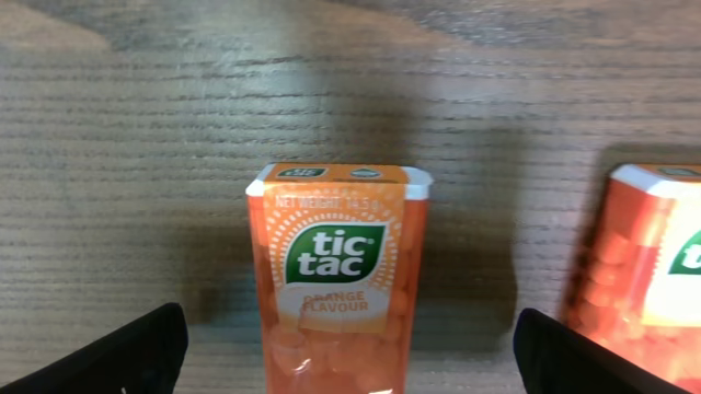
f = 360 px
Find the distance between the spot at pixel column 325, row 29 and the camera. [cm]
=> 7.6 cm
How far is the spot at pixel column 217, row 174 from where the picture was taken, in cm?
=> 8.6 cm
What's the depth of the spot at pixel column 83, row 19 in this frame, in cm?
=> 7.6 cm
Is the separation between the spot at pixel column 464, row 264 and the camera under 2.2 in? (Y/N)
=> N
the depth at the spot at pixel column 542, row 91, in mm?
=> 79 mm
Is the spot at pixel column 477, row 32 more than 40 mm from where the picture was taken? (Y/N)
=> Y
